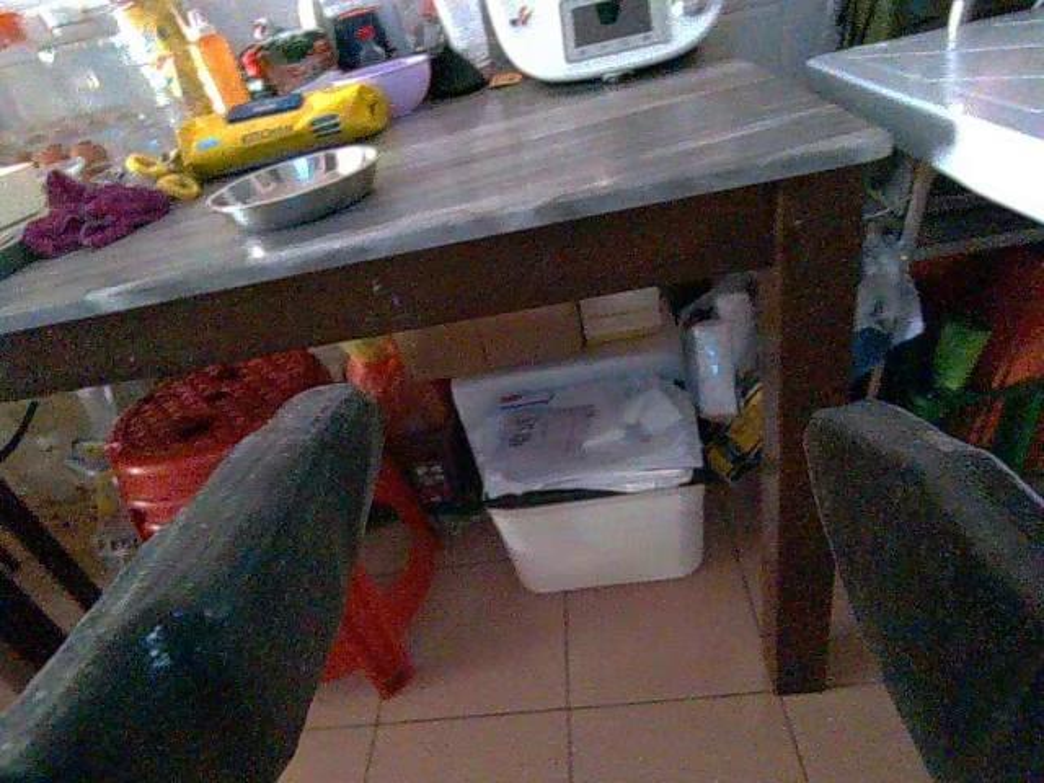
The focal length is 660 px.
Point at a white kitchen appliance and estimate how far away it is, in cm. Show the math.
Pixel: (557, 39)
Edges: (498, 40), (700, 40)
Span in pixels = 700 - 498 = 202 px
True span ≈ 23.1 cm
Distance = focal length · true span / span in pixels = 660 · 23.1 / 202 = 75.5 cm
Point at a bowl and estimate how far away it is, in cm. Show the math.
Pixel: (335, 183)
Edges: (220, 212), (374, 168)
Span in pixels = √((374 - 220)² + (212 - 168)²) = 160 px
True span ≈ 12.8 cm
Distance = focal length · true span / span in pixels = 660 · 12.8 / 160 = 52.8 cm
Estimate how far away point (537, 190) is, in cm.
48.0
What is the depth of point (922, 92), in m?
0.491
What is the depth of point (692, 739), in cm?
82.8
